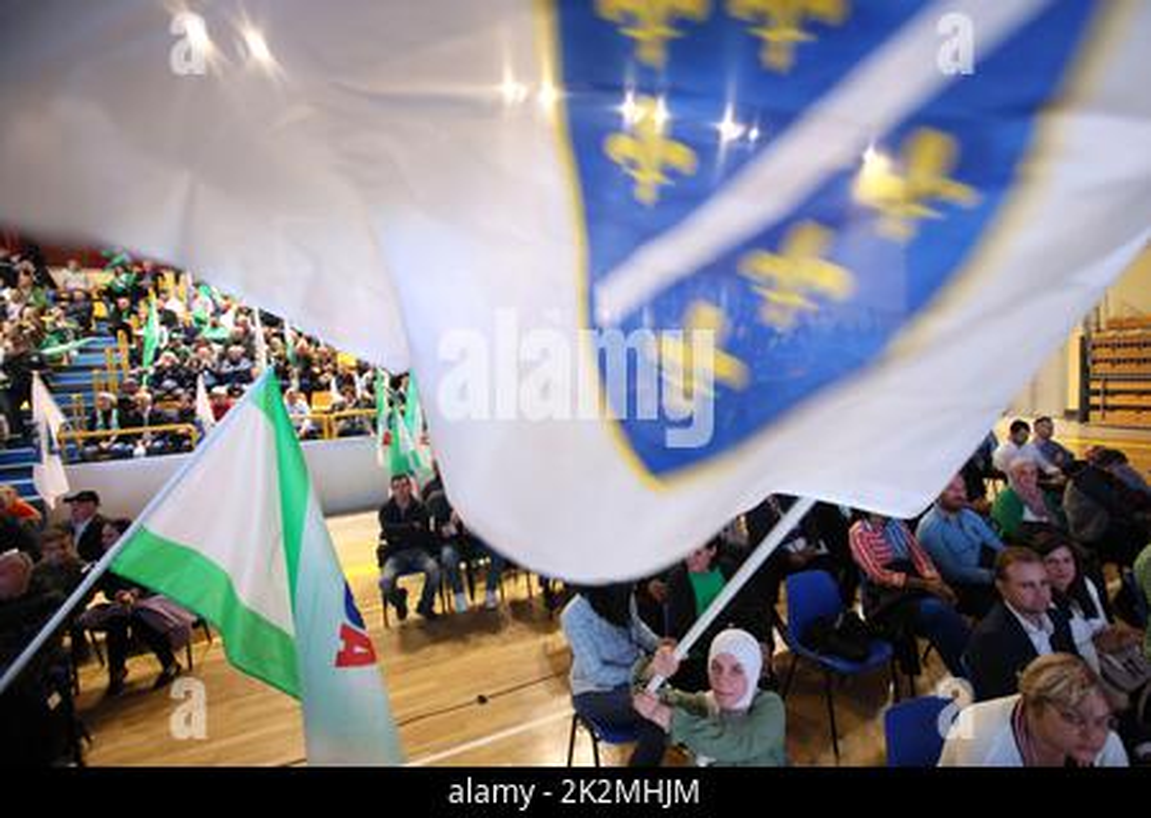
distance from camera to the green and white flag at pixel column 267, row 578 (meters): 2.558
